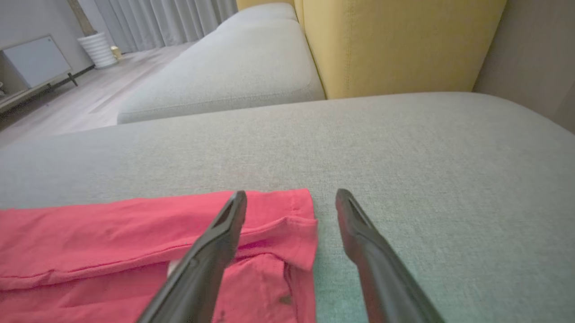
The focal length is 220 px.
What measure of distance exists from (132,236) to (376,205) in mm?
199

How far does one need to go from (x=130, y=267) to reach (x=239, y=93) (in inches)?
18.40

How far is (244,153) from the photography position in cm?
26.1

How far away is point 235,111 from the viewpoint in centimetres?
37.5

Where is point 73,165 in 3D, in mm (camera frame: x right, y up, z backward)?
(-298, 19, -297)

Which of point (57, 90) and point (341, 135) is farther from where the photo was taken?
point (57, 90)

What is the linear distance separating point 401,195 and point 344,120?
0.478ft

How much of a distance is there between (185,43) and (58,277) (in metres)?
4.033

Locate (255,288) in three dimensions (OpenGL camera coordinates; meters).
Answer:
(-0.019, -0.065, -0.130)

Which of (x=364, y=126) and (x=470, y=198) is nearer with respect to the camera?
(x=470, y=198)

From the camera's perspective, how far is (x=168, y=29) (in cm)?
317.5

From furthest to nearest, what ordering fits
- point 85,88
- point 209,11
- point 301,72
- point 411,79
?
point 209,11 > point 85,88 > point 301,72 > point 411,79

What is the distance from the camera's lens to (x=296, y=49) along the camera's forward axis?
29.38 inches

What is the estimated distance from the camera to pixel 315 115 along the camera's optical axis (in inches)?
12.72

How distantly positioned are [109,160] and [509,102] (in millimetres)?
610

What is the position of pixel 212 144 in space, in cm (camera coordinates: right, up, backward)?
(-9.7, 4.5, -28.5)

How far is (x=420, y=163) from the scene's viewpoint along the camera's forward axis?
221mm

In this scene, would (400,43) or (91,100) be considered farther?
(91,100)

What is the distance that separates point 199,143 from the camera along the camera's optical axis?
0.292 meters

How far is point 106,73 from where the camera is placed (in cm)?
246.3

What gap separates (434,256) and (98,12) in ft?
15.233

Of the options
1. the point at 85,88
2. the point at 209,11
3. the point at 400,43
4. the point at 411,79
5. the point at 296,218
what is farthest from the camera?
the point at 209,11

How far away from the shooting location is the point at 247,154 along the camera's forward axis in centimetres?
25.9
